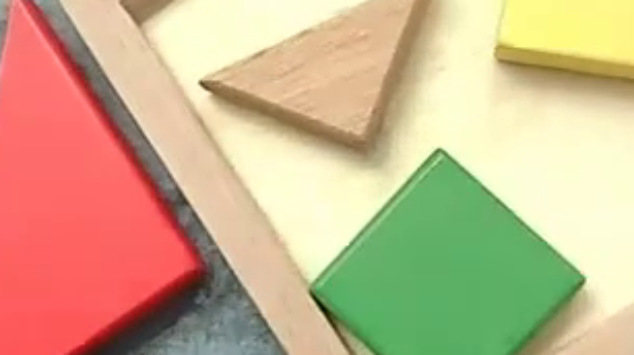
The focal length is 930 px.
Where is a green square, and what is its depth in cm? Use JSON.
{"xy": [445, 283], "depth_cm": 16.8}
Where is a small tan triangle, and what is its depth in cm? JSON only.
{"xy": [325, 77], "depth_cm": 17.6}
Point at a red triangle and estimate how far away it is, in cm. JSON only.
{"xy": [73, 248], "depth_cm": 18.4}
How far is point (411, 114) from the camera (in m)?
0.179
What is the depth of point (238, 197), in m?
0.179
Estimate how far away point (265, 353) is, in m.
0.184
